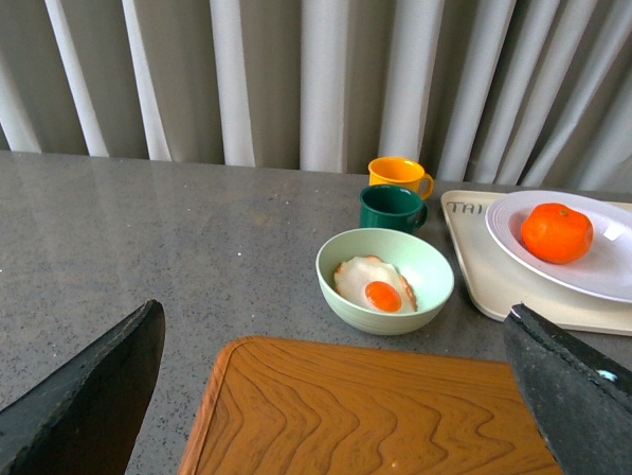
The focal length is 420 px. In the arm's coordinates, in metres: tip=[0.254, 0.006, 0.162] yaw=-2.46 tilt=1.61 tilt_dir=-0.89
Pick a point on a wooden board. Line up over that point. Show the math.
Wooden board: pixel (291, 406)
Going straight down, the gripper lands: below the image
Error right in the image ≈ -0.004 m
Error up in the image ≈ 0.143 m
Image right, in the arm's axes = (cos(yaw), sin(yaw)) = (cos(-2.46), sin(-2.46)) = (-0.777, -0.630)
Image up, in the arm's axes = (-sin(yaw), cos(yaw)) = (0.630, -0.777)
Move = error right · image right + error up · image up = -0.004 · (-0.777, -0.630) + 0.143 · (0.630, -0.777) = (0.093, -0.109) m
New position = tip + move = (0.254, 0.006) + (0.093, -0.109) = (0.347, -0.103) m
Length of the move = √(0.093² + (-0.109)²) = 0.143 m
Lined up already (within 0.02 m)? 0.143 ≥ 0.02, so no
